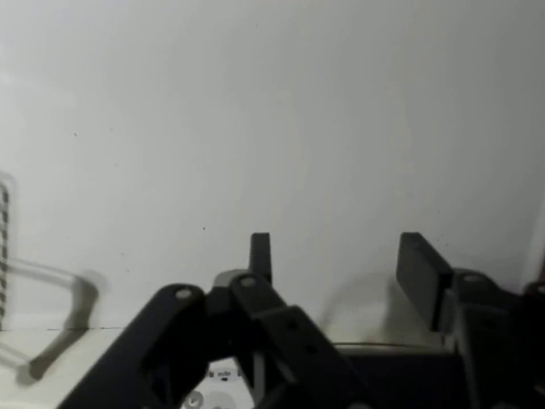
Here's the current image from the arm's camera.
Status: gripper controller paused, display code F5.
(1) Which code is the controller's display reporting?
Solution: The display is reporting code F5.
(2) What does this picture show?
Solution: A black robot gripper is seen in front of a mostly bare pale surface, with a shadow at the lower left and part of a white piece with round details at the bottom.
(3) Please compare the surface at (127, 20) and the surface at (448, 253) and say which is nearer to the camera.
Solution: The surface at (127, 20).
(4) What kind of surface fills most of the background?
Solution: A plain, pale grey-white surface fills most of the background.
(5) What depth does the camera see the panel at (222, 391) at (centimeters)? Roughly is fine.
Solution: 40 cm.
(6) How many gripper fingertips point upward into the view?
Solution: There are two fingertips pointing upward.
